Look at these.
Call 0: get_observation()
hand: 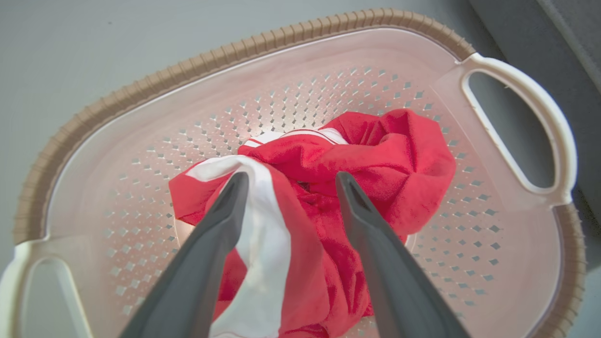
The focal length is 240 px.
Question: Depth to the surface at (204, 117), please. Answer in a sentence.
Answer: The surface at (204, 117) sits 6.7 in from the camera.

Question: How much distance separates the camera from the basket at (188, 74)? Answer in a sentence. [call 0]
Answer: The basket at (188, 74) has a depth from the camera of 5.2 in.

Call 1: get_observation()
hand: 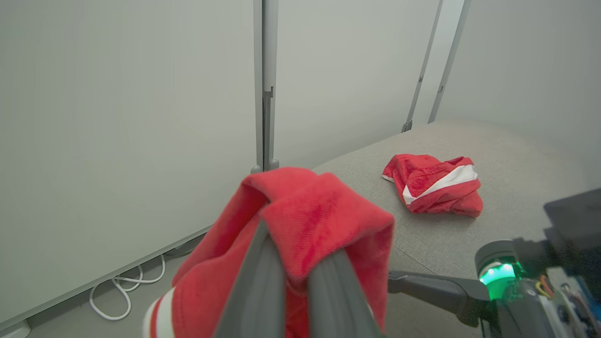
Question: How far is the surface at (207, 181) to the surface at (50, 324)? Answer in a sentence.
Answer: distance from the surface at (207, 181) to the surface at (50, 324) is roughly 20.2 in

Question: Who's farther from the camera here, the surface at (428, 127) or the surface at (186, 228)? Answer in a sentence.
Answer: From the camera's viewpoint, the farther of the surface at (428, 127) and the surface at (186, 228) is the surface at (428, 127).

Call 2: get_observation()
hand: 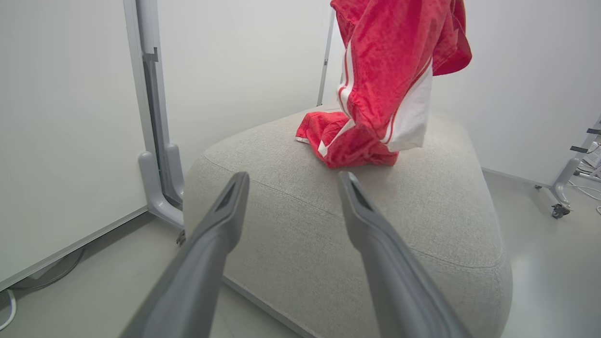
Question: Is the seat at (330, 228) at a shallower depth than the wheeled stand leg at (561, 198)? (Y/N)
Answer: Y

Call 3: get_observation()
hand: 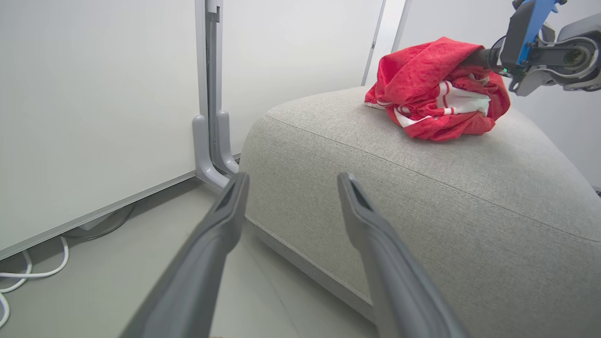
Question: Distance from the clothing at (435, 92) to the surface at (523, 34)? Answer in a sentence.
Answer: The 3D distance between the surface at (523, 34) and the clothing at (435, 92) comes to 4.3 in.

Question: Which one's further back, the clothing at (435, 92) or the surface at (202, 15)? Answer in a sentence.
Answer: For the clothing at (435, 92) versus the surface at (202, 15), the deeper object is the surface at (202, 15).

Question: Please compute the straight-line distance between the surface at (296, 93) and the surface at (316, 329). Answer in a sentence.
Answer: A straight line from the surface at (296, 93) to the surface at (316, 329) would be 31.0 in long.

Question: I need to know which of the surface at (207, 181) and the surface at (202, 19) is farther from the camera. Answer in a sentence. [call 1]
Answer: Comparing the surface at (202, 19) and the surface at (207, 181), the more distant object is the surface at (207, 181).

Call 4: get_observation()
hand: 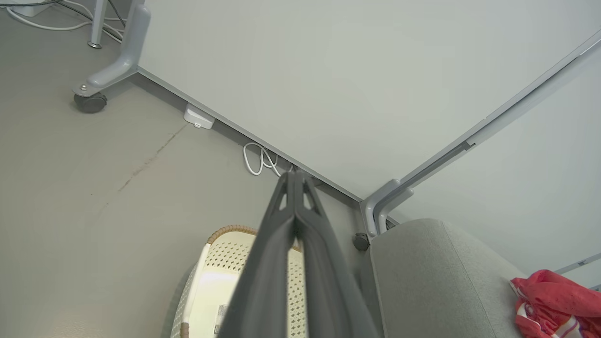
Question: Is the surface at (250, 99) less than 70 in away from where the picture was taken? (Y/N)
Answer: Y

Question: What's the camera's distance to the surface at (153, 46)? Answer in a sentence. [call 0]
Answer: In camera coordinates, the surface at (153, 46) has a depth of 12.0 in.

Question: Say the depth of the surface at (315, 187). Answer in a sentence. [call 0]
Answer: The distance between the lens and the surface at (315, 187) is 6.9 in.

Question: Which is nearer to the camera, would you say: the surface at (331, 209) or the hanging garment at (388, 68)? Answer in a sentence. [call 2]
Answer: Looking at the surface at (331, 209) and the hanging garment at (388, 68), the camera sits closer to the hanging garment at (388, 68).

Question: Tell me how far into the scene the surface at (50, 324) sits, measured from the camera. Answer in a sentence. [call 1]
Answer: The surface at (50, 324) appears at a camera distance of 21.3 in.

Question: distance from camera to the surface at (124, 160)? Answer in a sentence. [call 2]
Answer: The estimated depth of the surface at (124, 160) from the camera is 22.8 in.

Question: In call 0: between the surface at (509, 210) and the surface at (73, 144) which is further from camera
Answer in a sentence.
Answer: Of the surface at (509, 210) and the surface at (73, 144), the more remote from the camera is the surface at (509, 210).

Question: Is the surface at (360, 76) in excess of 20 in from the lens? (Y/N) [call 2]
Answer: N

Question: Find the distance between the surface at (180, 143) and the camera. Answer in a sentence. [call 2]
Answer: The surface at (180, 143) appears at a camera distance of 28.2 in.

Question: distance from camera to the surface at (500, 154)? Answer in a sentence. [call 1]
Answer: Along the camera's viewing axis, the surface at (500, 154) is 26.6 in out.

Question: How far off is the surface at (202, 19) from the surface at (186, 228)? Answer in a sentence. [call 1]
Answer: The surface at (186, 228) and the surface at (202, 19) are 22.6 in apart.

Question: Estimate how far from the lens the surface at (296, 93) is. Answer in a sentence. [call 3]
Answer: From the look of it, the surface at (296, 93) is 37.1 in from the camera.

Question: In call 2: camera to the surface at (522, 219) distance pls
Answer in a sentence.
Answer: The depth at the surface at (522, 219) is 36.2 in.

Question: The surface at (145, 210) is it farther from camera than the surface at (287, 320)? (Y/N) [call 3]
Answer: Y

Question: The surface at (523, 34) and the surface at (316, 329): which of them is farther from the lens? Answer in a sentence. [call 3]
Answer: Checking the surface at (523, 34) against the surface at (316, 329), the farther from the camera turns out to be the surface at (316, 329).

